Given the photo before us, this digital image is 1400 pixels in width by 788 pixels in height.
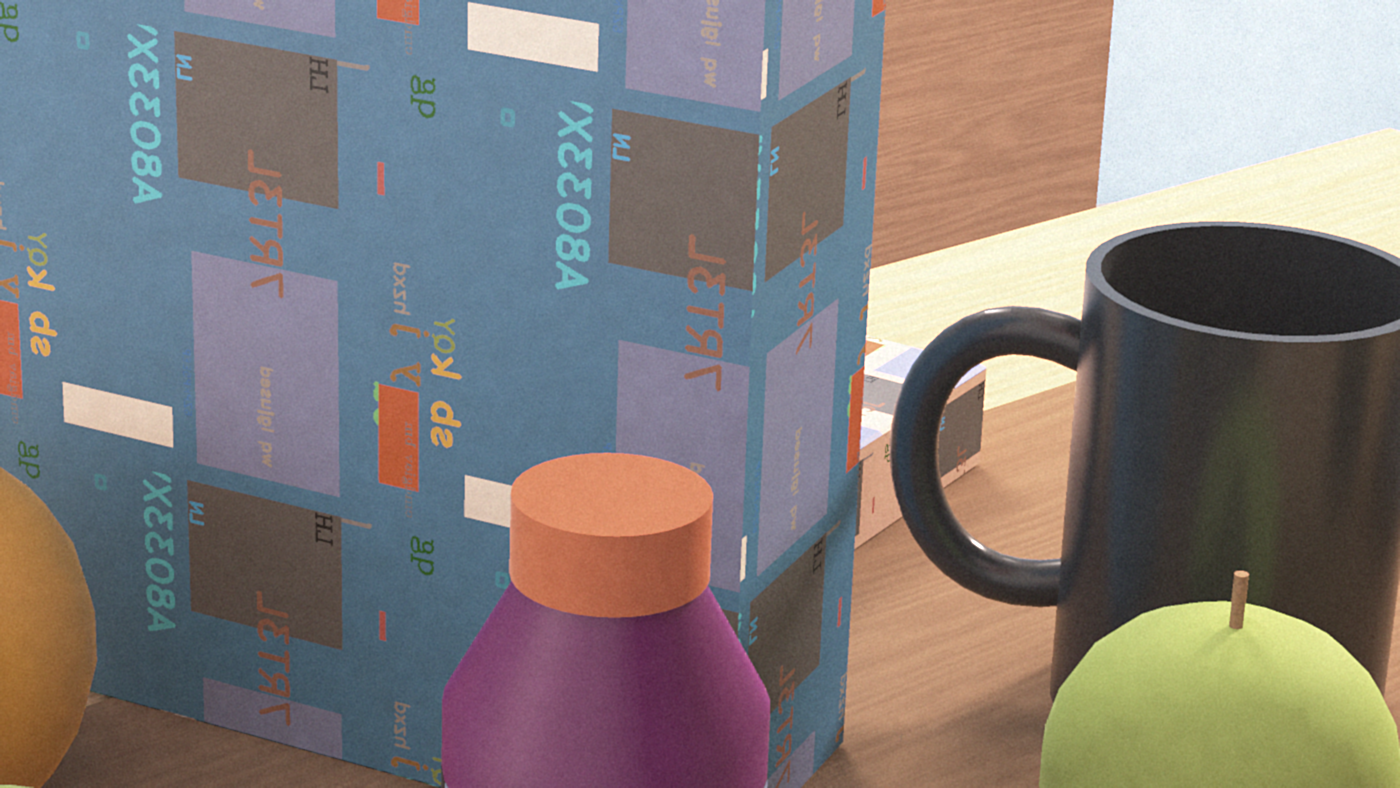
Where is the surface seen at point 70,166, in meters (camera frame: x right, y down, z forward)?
(-0.119, -0.043, 0.609)

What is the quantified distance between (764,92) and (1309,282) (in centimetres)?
16.6

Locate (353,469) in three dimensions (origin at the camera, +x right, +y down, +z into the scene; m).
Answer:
(-0.065, 0.014, 0.603)

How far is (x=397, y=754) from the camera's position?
24.48 inches

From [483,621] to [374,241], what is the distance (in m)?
0.07

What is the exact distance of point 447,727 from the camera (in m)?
0.48

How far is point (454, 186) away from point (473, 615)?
0.08 m

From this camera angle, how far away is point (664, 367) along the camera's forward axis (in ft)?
1.86

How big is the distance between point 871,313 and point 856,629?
0.632ft

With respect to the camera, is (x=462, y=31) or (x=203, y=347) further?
(x=203, y=347)

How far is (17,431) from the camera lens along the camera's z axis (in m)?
0.64

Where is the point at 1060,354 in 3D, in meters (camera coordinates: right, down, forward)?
(0.072, -0.008, 0.639)

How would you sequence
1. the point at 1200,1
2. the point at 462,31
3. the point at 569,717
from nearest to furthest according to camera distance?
the point at 569,717 → the point at 462,31 → the point at 1200,1

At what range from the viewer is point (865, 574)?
71.6cm

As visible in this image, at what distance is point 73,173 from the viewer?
0.61 meters

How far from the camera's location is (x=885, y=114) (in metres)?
3.37

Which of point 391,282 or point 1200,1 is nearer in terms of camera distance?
point 391,282

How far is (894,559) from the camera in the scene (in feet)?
2.37

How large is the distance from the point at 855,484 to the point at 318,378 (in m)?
0.10

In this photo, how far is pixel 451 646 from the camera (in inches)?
23.91

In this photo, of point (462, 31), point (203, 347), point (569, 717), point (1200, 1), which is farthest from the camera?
point (1200, 1)

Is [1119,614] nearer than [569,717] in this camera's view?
No

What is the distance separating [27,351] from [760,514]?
154mm
